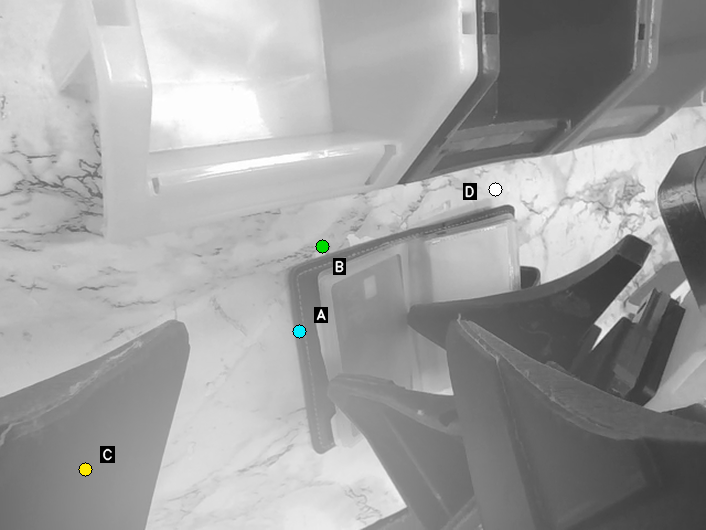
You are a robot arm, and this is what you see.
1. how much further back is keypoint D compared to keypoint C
Roughly 22.1 cm
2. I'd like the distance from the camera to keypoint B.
Roughly 23.4 cm
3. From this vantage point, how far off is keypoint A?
Roughly 23.1 cm
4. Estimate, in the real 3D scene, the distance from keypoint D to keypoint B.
Roughly 13.4 cm
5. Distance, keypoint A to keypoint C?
Roughly 14.7 cm
